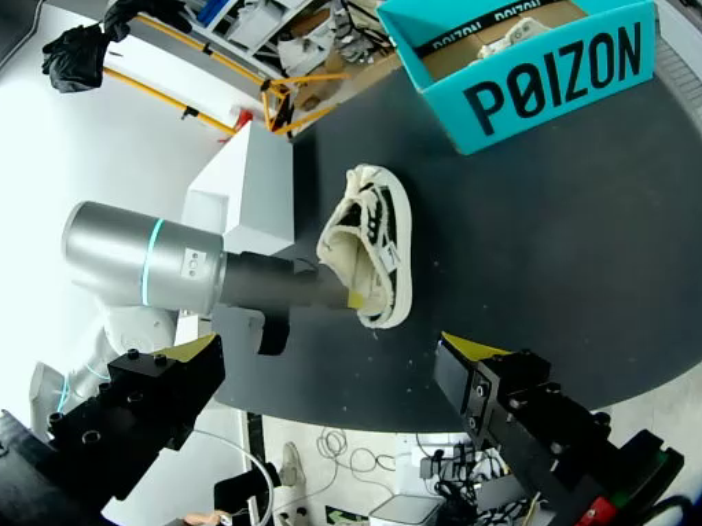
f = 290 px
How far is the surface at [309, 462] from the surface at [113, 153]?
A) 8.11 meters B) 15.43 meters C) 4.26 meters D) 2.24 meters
D) 2.24 meters
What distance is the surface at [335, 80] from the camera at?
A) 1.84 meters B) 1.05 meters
A) 1.84 meters
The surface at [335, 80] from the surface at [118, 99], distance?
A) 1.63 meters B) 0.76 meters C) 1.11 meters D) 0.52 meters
A) 1.63 meters
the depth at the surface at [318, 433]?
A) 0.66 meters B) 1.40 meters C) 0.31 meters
B) 1.40 meters
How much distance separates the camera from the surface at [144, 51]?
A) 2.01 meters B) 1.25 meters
B) 1.25 meters
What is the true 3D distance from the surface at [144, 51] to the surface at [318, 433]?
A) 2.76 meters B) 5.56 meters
A) 2.76 meters
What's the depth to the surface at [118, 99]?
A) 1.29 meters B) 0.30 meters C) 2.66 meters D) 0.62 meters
A) 1.29 meters
